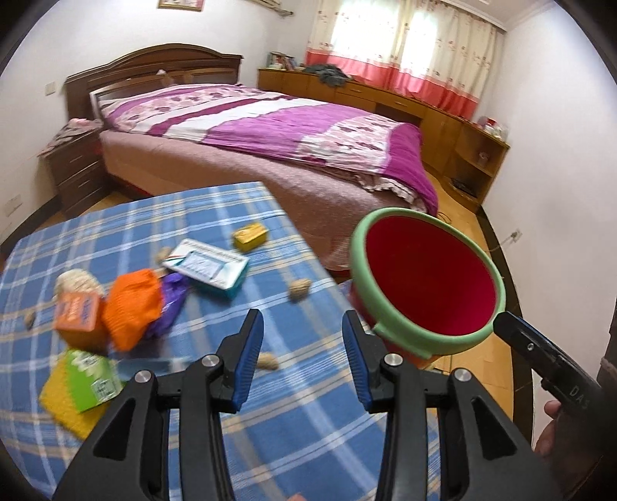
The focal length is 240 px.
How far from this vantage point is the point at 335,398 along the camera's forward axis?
179 millimetres

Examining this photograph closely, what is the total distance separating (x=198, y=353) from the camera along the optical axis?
0.614 ft

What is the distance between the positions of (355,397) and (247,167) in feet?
2.43

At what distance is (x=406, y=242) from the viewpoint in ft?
1.31

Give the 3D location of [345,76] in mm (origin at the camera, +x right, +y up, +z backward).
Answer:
(514, 2334, -2425)

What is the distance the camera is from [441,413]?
0.06m

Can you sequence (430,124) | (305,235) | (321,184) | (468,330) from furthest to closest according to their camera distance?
1. (430,124)
2. (305,235)
3. (321,184)
4. (468,330)

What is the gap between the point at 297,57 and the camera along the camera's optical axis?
100.95 inches

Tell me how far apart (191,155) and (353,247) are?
2.648 feet

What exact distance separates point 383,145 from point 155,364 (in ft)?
3.62

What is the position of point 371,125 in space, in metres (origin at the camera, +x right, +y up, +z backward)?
(0.394, 0.777, -1.237)

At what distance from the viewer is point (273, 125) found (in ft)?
3.03

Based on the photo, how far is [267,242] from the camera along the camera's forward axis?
0.31m

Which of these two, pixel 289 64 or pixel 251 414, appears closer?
pixel 251 414

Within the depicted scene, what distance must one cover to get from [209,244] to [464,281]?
41.5cm

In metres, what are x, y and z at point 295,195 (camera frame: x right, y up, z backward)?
(-0.032, 0.182, -0.711)

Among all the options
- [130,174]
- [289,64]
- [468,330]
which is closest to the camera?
[468,330]

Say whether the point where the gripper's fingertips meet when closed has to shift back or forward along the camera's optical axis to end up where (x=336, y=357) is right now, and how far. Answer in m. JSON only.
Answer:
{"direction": "forward", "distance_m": 0.079}

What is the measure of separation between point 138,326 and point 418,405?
188 mm

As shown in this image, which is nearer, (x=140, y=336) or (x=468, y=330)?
(x=140, y=336)

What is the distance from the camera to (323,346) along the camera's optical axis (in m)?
0.22

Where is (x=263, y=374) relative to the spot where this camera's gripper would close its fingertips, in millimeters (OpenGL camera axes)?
(-36, -69, -56)

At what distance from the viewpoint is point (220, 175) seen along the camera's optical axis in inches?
30.44

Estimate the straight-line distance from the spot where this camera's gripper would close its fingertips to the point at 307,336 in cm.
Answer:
10.2

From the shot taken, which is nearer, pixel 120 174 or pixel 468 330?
pixel 468 330

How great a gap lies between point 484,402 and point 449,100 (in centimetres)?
340.6

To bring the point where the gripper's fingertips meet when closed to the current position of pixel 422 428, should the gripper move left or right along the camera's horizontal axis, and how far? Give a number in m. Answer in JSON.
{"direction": "right", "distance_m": 0.031}
